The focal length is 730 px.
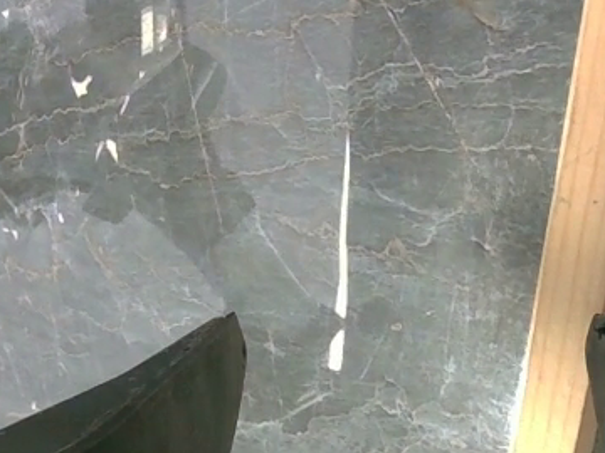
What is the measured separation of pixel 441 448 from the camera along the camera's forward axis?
20.3cm

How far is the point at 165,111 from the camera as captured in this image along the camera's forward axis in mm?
247

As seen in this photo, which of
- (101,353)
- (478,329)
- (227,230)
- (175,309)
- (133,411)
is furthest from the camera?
(101,353)

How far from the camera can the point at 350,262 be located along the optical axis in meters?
0.211

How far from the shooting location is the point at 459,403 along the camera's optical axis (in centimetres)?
19.6

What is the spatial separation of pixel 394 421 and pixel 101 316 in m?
0.128

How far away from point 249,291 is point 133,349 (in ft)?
0.215

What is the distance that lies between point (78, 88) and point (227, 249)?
83mm

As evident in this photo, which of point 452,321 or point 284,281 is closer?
point 452,321

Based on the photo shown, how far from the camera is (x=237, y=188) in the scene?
233mm

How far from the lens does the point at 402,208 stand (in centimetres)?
19.7

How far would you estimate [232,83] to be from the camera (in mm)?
227

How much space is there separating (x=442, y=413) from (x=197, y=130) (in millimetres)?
117

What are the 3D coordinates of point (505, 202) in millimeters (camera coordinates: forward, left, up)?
(178, -51, 6)

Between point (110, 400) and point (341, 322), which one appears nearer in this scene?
point (110, 400)

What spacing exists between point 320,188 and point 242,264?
1.61 inches

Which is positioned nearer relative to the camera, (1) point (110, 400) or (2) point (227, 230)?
(1) point (110, 400)

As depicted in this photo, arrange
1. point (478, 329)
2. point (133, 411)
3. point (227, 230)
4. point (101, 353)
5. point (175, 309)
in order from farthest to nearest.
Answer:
point (101, 353)
point (175, 309)
point (227, 230)
point (478, 329)
point (133, 411)

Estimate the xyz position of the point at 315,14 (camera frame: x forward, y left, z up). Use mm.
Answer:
(204, -4, 59)

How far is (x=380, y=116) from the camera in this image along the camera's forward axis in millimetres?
197

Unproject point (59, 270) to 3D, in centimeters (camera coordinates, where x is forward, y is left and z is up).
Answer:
(29.7, 9.2, -1.7)

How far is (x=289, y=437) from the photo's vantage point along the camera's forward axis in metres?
0.238
